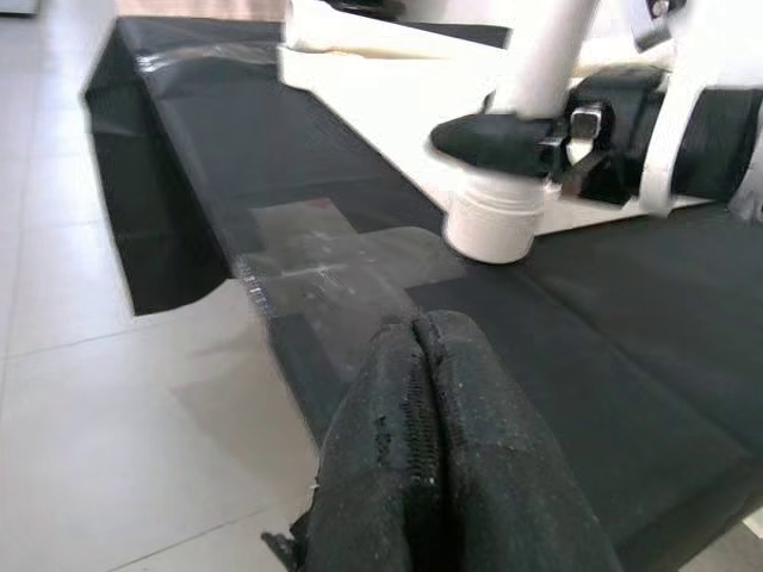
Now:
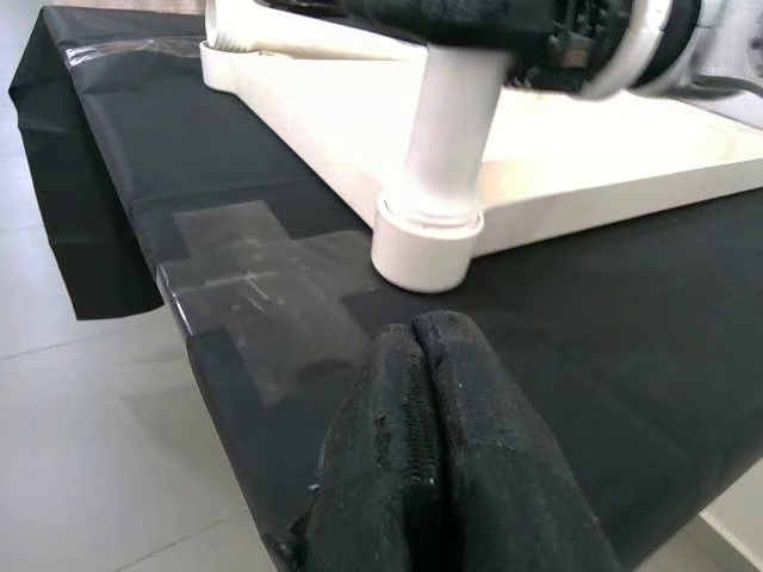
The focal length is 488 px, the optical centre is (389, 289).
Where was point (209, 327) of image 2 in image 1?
[287, 312]
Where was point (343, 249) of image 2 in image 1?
[407, 243]
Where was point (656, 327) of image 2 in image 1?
[714, 328]
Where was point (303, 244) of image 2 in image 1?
[368, 239]
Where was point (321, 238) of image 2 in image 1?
[384, 234]
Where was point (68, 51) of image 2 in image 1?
[143, 59]
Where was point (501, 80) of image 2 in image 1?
moved
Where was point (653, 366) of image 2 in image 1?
[712, 365]
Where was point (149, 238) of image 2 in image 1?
[228, 230]
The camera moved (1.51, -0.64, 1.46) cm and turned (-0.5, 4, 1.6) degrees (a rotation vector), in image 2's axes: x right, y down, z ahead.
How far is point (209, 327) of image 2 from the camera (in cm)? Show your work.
Match in image 1: (287, 312)
Lens distortion: small
With the camera's turn undone = (287, 312) rotated by (0.5, -4, -1.6) degrees = (252, 311)
Parallax in x = 252 - 209 = 43 px
Pixels from centre = 252 - 389 = -137 px
Depth = (focal length * move right - pixels from centre * move ahead) / parallax = (488 * 1.51 - (-137) * 1.46) / 43 = (736.88 - (-200.02)) / 43 = 936.9 / 43 = 21.8 cm
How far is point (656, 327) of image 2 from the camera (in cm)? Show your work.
Match in image 1: (714, 328)
Lens distortion: small
With the camera's turn undone = (714, 328) rotated by (0.5, -4, -1.6) degrees = (668, 314)
Parallax in y = 314 - 327 = -13 px
Pixels from centre = 314 - 289 = 25 px
Depth = (focal length * move down - pixels from centre * move ahead) / parallax = (488 * (-0.64) - 25 * 1.46) / (-13) = (-312.32 - 36.5) / (-13) = -348.82 / (-13) = 26.8 cm
